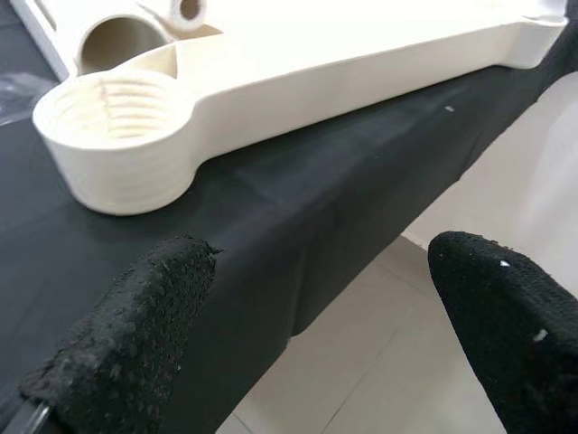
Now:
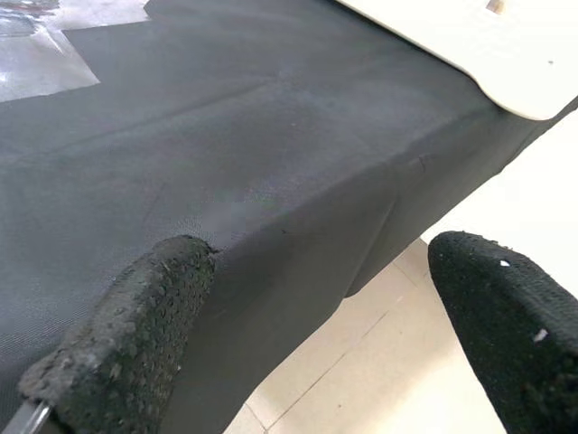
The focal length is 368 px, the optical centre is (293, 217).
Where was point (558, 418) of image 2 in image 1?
on the gripper
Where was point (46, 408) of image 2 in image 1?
on the gripper
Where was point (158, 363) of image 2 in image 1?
on the gripper
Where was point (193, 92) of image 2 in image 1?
hidden
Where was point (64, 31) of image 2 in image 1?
out of view
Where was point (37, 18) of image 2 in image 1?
out of view
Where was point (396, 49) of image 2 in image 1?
hidden
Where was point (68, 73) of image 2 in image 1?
out of view
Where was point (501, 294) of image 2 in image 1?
on the gripper
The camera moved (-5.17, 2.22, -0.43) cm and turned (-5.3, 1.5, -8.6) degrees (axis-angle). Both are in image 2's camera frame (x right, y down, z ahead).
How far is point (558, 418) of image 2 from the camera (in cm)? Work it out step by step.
Same point in image 1: it moves with the camera, so can't triangulate
Estimated depth ≈ 5.9 cm
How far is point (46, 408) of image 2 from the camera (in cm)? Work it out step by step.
Same point in image 1: it moves with the camera, so can't triangulate
Estimated depth ≈ 5.0 cm
